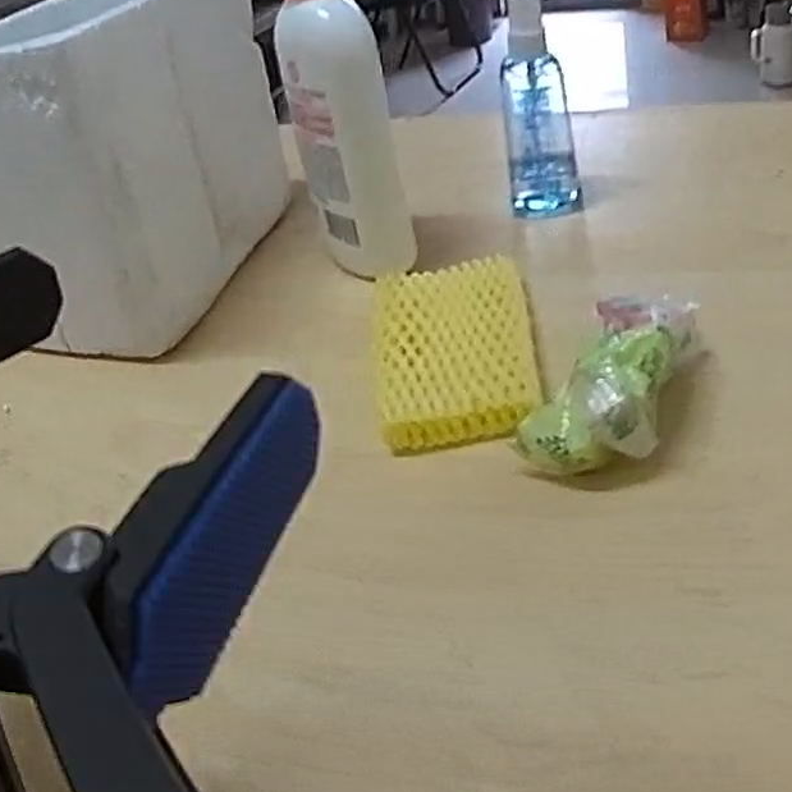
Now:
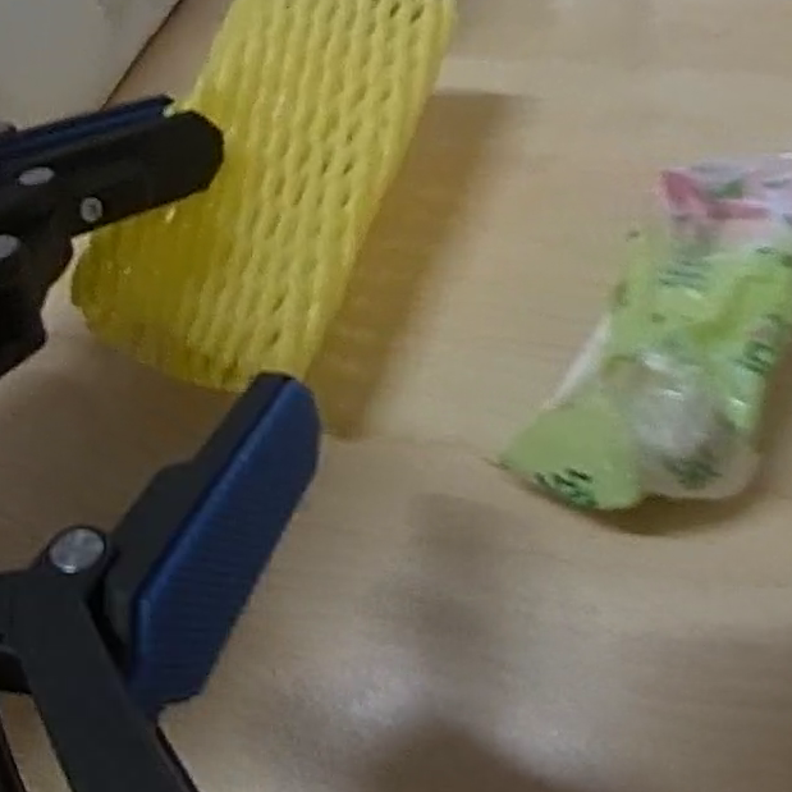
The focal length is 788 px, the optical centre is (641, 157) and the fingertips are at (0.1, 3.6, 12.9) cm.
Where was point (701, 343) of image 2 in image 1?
[618, 363]
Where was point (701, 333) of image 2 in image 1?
[618, 360]
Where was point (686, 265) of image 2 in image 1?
[609, 339]
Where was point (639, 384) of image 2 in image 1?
[587, 381]
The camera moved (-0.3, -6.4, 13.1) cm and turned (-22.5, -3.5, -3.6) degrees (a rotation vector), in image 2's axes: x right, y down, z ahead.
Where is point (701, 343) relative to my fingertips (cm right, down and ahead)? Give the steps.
In image 1: (618, 363)
Lens distortion: small
With the camera's turn undone = (618, 363) rotated by (22.5, 3.5, 3.6) degrees = (664, 48)
Shift in y = 48 - 343 = -295 px
Pixels from centre = 48 - 157 = -109 px
Depth = (focal length * move down - pixels from centre * move ahead) / shift = (788 * (-6.4) - (-109) * 13.1) / (-295) = (-5043.2 - (-1427.9)) / (-295) = -3615.3 / (-295) = 12.3 cm
Right of the camera = (x - centre x) * depth / focal length = (701 - 641) * 12.3 / 788 = 0.9 cm
Down from the camera = (y - centre y) * depth / focal length = (343 - 157) * 12.3 / 788 = 2.9 cm
Offset = (right, down, depth) - fingertips = (0.9, 2.9, 12.3) - (0.1, 3.6, 12.9) = (0.8, -0.7, -0.6) cm
Between the fingers? yes
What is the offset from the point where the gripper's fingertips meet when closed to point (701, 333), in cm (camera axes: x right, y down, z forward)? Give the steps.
In image 1: (618, 360)
Lens distortion: small
With the camera's turn undone = (618, 360) rotated by (22.5, 3.5, 3.6) degrees = (664, 45)
Shift in y = 45 - 333 = -288 px
Pixels from centre = 45 - 157 = -112 px
Depth = (focal length * move down - pixels from centre * move ahead) / shift = (788 * (-6.4) - (-112) * 13.1) / (-288) = (-5043.2 - (-1467.2)) / (-288) = -3576 / (-288) = 12.4 cm
Right of the camera = (x - centre x) * depth / focal length = (701 - 641) * 12.4 / 788 = 0.9 cm
Down from the camera = (y - centre y) * depth / focal length = (333 - 157) * 12.4 / 788 = 2.8 cm
Offset = (right, down, depth) - fingertips = (0.9, 2.8, 12.4) - (0.1, 3.6, 12.9) = (0.8, -0.8, -0.5) cm
Between the fingers? yes
